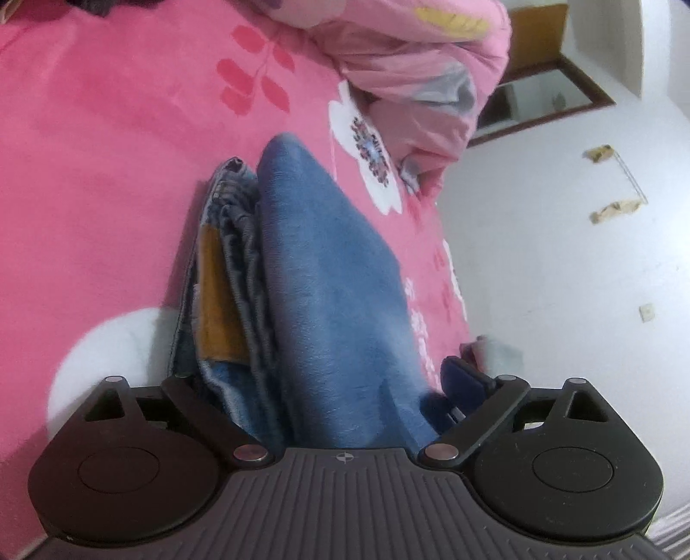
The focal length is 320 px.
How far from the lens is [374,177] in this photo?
0.474 meters

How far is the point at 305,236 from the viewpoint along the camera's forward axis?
0.120 m

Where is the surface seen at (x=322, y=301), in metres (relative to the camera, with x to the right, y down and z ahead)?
(-0.008, 0.005, 0.110)

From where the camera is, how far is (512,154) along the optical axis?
165.3cm

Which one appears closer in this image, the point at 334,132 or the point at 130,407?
the point at 130,407

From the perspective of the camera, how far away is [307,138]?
32.2cm

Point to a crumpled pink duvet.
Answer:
(410,52)

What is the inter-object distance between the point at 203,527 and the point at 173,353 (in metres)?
0.093

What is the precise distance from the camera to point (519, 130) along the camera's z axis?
1.641m

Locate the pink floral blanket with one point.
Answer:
(108, 151)

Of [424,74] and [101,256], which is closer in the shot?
[101,256]

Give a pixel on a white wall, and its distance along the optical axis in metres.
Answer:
[561,302], 1.475 metres

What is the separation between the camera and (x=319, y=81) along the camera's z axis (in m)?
0.393

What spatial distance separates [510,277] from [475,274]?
8.08 inches

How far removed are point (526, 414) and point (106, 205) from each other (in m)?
0.173

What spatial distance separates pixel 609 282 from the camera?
4.412 feet

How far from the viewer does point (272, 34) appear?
302 millimetres

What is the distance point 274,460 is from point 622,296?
6.359ft

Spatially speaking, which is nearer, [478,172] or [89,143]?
[89,143]

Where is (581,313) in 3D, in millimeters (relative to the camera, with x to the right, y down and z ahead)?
(1240, 141, 1410)
